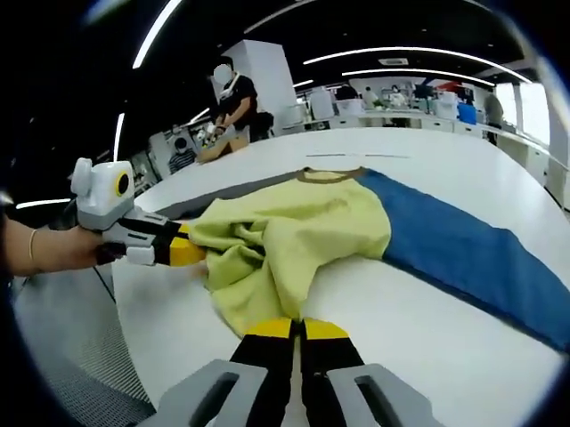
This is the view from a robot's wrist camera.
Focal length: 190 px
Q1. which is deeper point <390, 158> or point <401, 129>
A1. Point <401, 129>.

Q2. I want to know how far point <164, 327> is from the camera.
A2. 14.5 centimetres.

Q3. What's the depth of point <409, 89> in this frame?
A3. 350.0 centimetres.

